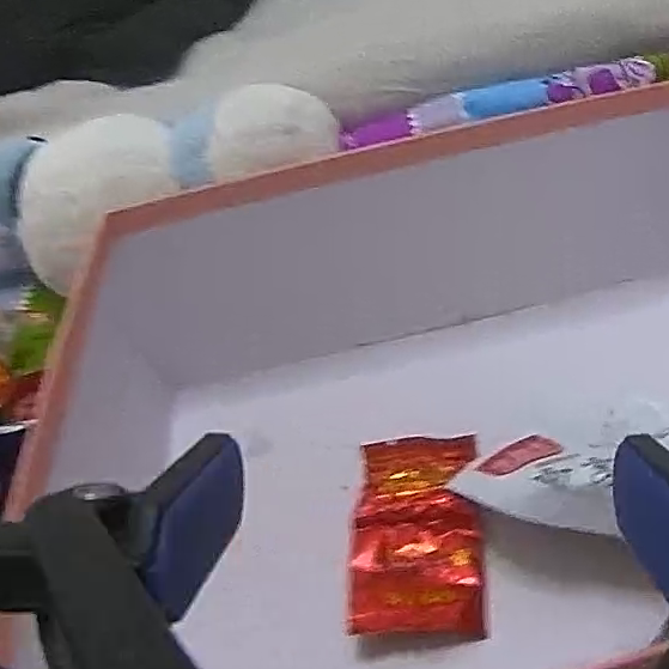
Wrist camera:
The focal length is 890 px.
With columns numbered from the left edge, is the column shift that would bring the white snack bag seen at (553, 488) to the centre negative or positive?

negative

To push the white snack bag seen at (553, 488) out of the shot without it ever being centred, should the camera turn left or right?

left

